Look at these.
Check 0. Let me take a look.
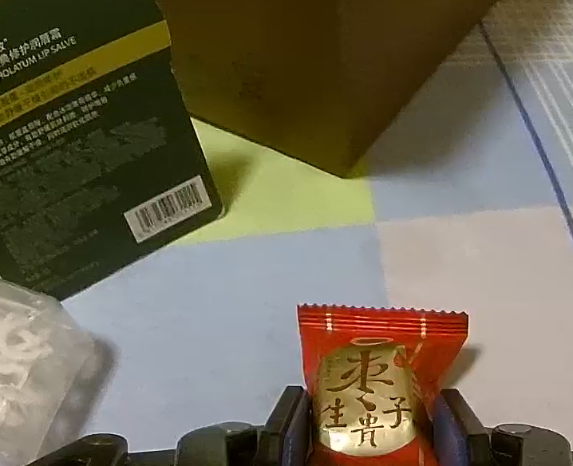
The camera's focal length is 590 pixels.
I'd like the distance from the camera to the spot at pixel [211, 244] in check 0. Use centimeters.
approximately 22.4 cm
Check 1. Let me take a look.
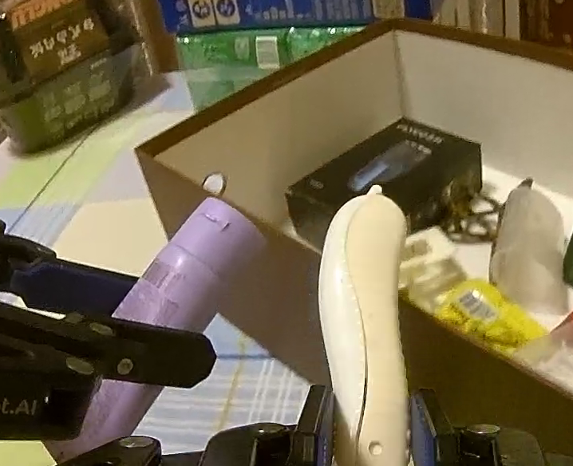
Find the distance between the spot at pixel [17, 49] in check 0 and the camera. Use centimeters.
approximately 18.8 cm
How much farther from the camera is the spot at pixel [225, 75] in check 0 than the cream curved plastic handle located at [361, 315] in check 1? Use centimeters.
10.8 cm
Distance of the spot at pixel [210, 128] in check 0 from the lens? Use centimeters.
approximately 26.8 cm
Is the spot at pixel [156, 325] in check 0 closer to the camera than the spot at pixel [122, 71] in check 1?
yes
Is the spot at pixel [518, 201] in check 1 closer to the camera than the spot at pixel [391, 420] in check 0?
no
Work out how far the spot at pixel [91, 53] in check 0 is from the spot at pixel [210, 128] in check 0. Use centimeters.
approximately 8.0 cm
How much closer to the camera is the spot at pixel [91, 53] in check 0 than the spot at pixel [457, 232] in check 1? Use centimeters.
20.4 cm
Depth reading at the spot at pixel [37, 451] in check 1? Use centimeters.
approximately 33.8 cm
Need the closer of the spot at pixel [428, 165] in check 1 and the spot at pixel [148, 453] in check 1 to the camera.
the spot at pixel [148, 453] in check 1
